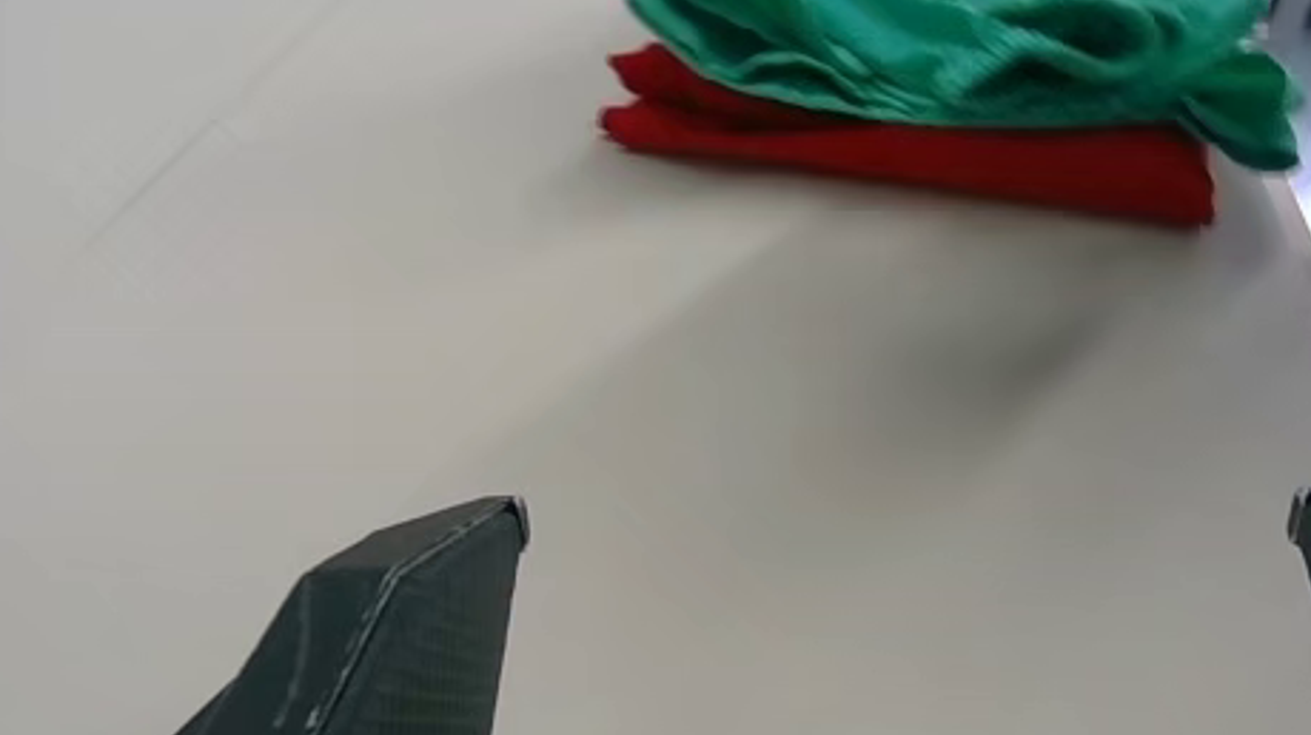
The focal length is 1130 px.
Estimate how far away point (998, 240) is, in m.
0.335
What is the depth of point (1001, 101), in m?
0.355
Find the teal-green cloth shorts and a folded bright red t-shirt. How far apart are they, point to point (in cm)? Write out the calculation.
Teal-green cloth shorts: pixel (976, 9), depth: about 36.7 cm
Folded bright red t-shirt: pixel (936, 158), depth: about 35.8 cm
Difference across the image: about 5.3 cm
Depth difference = 36.7 - 35.8 = 0.9 cm
Total distance = sqrt(difference across the image^2 + depth difference^2) = sqrt(5.3^2 + 0.9^2) = 5.4 cm
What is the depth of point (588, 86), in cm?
38.1
